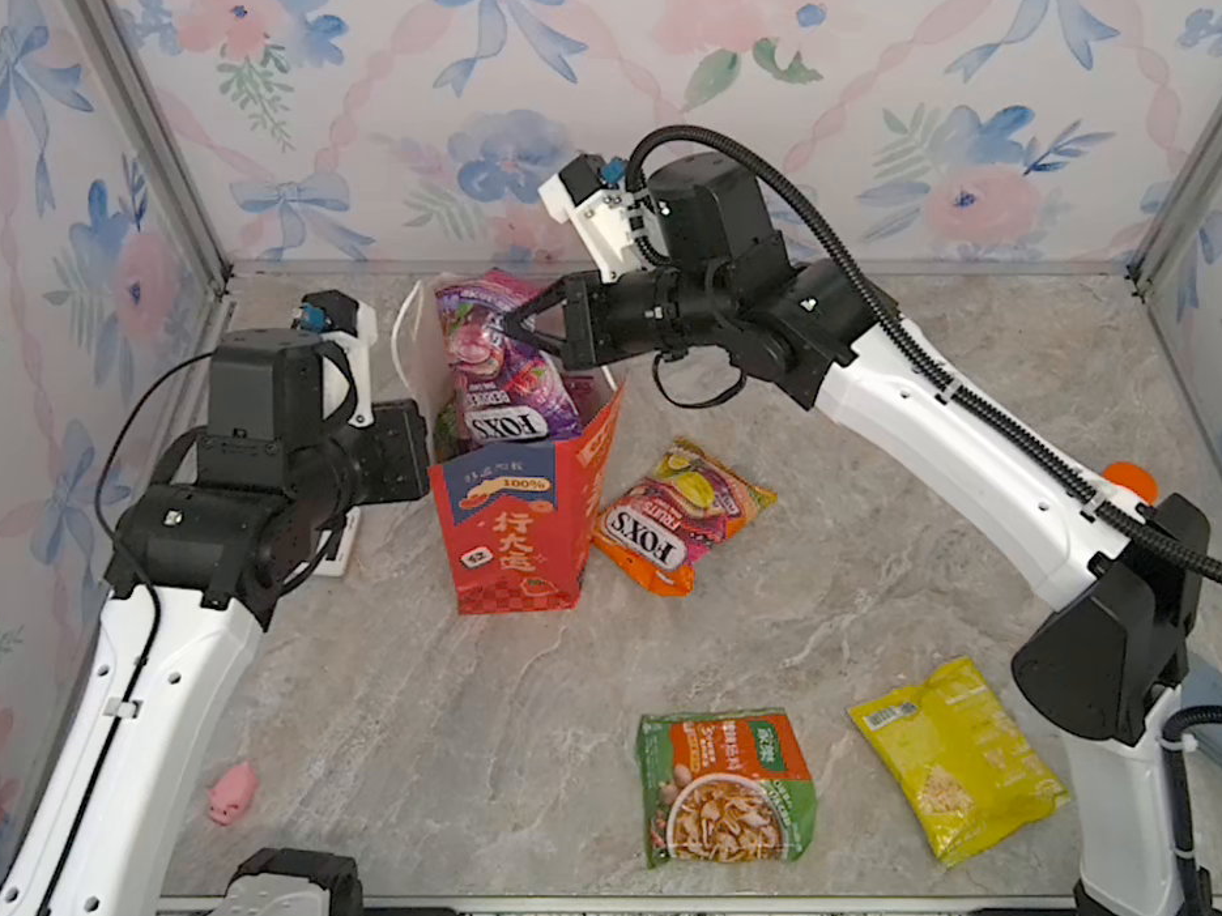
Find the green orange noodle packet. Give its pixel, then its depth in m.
(720, 787), 0.833 m
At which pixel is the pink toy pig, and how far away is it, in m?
(229, 797), 0.812 m
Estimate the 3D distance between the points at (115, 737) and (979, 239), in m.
1.111
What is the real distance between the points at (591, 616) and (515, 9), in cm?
61.8
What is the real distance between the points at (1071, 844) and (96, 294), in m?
1.053
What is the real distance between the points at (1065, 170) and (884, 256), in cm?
23.3
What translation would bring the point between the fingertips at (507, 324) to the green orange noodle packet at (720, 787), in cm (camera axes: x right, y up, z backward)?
17.1, -39.1, -8.6
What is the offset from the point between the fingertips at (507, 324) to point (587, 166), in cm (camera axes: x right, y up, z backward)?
6.3, 10.9, 5.9
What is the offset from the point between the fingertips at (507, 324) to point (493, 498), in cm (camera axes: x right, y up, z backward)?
-1.8, -14.0, -5.1
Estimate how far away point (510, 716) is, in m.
0.878
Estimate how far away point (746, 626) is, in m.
0.934
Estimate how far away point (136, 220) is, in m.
1.100
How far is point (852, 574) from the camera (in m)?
0.969
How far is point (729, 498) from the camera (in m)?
0.977
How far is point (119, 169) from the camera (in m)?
1.067
